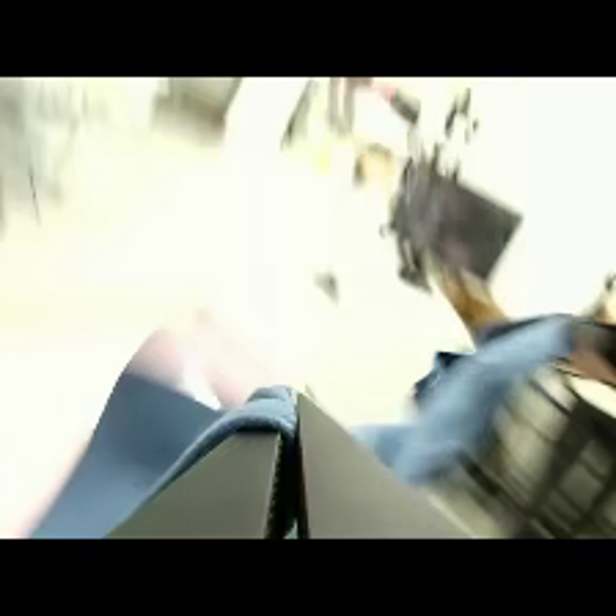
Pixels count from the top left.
From this vantage point, how far off is the spot at 336,411, in feet? Tell me briefly. The camera sees the spot at 336,411 at a depth of 4.8 ft.
